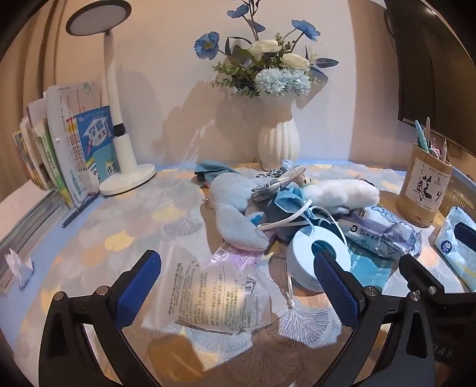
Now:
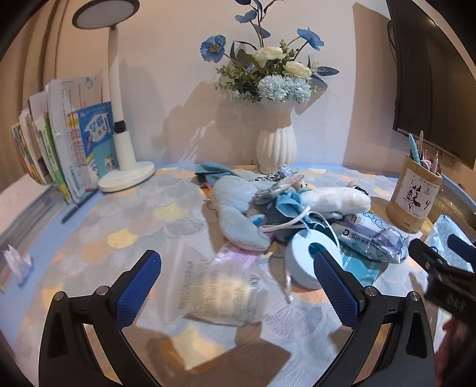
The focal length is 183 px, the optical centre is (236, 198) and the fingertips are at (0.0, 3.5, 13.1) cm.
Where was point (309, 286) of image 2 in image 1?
[312, 289]
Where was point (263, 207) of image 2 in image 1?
[263, 204]
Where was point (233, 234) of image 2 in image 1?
[229, 234]
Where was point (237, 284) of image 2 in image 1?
[229, 288]
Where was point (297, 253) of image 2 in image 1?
[298, 253]
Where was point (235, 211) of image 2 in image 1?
[232, 209]
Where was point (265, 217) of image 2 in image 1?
[264, 214]
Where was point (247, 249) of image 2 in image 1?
[245, 250]
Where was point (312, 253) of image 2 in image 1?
[315, 252]
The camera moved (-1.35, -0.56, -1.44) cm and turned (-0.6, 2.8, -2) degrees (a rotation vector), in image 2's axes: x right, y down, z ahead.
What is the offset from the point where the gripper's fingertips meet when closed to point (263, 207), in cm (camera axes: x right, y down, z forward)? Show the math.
In image 1: (263, 204)
Lens distortion: small
Corrected for the turn = (263, 204) rotated by (0.6, -2.8, 2) degrees = (254, 203)
Disparity in x = 254 - 263 = -9 px, too small to triangulate
Estimated depth ≈ 23.1 cm
Right of the camera = (x - centre x) × depth / focal length = (263 - 236) × 23.1 / 183 = 3.4 cm
Down from the camera = (y - centre y) × depth / focal length = (207 - 198) × 23.1 / 183 = 1.1 cm
From the fingertips = (right, down, depth) - fingertips = (3.4, 1.1, 23.1) - (0.0, 3.5, 13.1) = (3.4, -2.4, 10.0) cm
Between the fingers? no
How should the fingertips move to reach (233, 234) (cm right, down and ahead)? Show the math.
In image 1: (229, 234)
Lens distortion: small
Corrected for the turn = (229, 234) rotated by (0.6, -2.8, 2) degrees = (219, 232)
Disparity in x = 219 - 233 = -14 px
Pixels from centre = 219 - 236 = -17 px
Depth = (focal length × move right - pixels from centre × move ahead) / disparity = (183 × (-1.35) - (-17) × (-1.44)) / (-14) = (-247.05 - 24.48) / (-14) = -271.53 / (-14) = 19.4 cm
Right of the camera = (x - centre x) × depth / focal length = (233 - 236) × 19.4 / 183 = -0.3 cm
Down from the camera = (y - centre y) × depth / focal length = (234 - 198) × 19.4 / 183 = 3.8 cm
From the fingertips = (right, down, depth) - fingertips = (-0.3, 3.8, 19.4) - (0.0, 3.5, 13.1) = (-0.3, 0.3, 6.3) cm
Between the fingers? no
